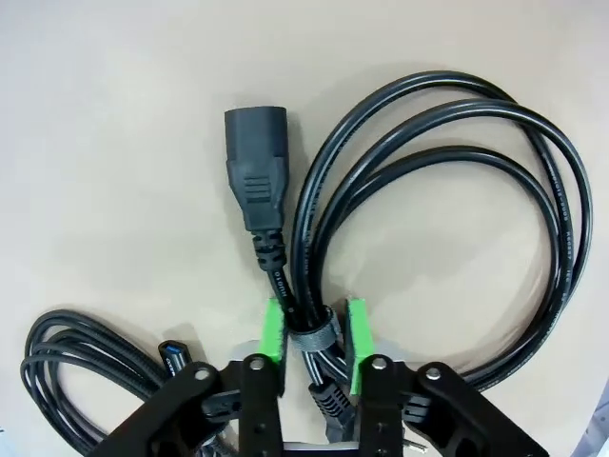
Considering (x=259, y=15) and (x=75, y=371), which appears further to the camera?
(x=75, y=371)

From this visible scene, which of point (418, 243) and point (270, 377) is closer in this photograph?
point (270, 377)

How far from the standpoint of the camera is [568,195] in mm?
130

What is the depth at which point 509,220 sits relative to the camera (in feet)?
0.447

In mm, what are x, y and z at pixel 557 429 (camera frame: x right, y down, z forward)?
(205, 157, 193)

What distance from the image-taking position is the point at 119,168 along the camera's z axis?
0.133m

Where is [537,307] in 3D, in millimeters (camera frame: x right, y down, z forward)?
(123, 37, 152)

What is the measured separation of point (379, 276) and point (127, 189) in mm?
116

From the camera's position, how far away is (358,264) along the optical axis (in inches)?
5.71

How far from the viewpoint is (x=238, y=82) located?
12.1 cm

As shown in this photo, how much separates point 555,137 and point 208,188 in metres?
0.145

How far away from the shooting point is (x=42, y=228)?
14.3cm

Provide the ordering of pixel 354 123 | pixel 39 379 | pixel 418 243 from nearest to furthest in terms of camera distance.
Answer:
pixel 354 123 < pixel 418 243 < pixel 39 379

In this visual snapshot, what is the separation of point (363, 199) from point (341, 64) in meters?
0.053

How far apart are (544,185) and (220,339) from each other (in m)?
0.171

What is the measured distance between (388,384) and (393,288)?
0.203ft

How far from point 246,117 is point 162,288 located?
0.298 ft

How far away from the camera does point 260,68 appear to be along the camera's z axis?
0.119m

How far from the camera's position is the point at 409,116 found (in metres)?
0.123

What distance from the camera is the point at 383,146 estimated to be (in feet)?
0.389

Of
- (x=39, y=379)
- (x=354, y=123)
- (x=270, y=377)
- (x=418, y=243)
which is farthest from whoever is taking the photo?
(x=39, y=379)

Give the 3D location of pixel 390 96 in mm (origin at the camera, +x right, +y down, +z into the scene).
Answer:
(30, -50, 114)

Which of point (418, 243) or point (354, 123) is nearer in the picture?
point (354, 123)
